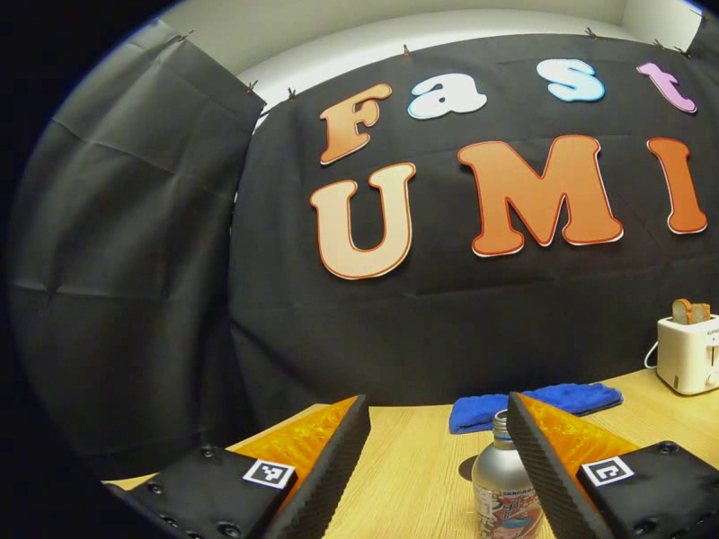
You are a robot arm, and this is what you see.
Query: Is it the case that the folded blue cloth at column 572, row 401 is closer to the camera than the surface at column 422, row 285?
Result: yes
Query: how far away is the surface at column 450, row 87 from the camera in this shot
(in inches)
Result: 27.5 in
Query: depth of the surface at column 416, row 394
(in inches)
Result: 23.9 in
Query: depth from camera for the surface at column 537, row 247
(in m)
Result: 0.522 m
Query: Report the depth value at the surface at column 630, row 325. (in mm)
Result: 430 mm
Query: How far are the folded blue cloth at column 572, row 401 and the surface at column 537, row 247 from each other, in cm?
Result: 37.4 cm
